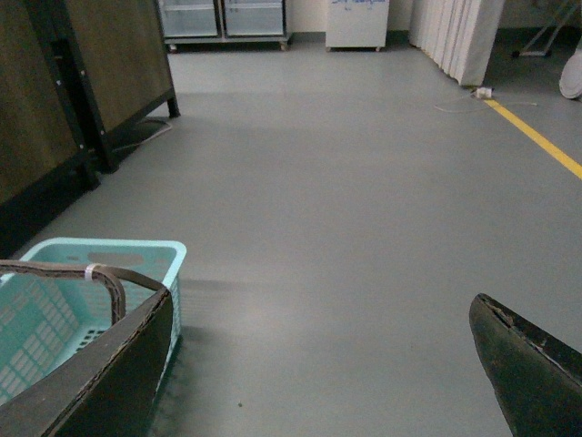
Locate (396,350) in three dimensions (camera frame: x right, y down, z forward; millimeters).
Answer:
(204, 248, 703)

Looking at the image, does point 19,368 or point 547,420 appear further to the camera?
point 19,368

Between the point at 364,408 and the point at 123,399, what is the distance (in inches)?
24.80

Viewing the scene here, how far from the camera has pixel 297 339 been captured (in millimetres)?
735

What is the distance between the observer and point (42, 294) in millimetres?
631

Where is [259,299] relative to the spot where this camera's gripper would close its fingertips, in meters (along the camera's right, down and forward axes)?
(-0.080, 0.153, 0.723)

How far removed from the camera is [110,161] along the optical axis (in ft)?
4.346

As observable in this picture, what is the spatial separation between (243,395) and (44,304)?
38.9 cm

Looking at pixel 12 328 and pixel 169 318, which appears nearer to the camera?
pixel 169 318

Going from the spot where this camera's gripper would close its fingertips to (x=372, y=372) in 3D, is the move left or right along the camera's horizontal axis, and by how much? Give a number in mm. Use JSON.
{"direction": "right", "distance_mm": 142}

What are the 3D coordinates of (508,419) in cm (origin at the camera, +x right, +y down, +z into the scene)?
(5.2, 4.7, 8.5)

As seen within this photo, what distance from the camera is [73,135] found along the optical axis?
1155 mm

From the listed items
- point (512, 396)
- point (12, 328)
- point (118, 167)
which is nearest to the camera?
point (512, 396)

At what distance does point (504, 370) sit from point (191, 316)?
771 mm

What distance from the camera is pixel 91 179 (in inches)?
49.21

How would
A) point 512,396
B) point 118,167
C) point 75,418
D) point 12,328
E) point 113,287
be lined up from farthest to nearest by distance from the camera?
point 118,167, point 12,328, point 113,287, point 512,396, point 75,418

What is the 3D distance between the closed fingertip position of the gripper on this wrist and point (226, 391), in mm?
631

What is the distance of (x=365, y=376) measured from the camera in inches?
26.05

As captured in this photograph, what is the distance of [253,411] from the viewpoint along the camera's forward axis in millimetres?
615

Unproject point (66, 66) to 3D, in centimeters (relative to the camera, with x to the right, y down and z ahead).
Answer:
(-69.6, -48.3, 111.1)

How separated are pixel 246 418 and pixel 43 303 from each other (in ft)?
1.344

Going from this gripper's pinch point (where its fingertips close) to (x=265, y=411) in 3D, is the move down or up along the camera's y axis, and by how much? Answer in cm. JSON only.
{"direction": "down", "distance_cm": 30.0}

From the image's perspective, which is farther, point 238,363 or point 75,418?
point 238,363

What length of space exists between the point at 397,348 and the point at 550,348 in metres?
0.685

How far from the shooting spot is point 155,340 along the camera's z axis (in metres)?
0.087

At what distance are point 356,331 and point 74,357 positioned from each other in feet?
2.379

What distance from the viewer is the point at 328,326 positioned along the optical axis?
0.756 meters
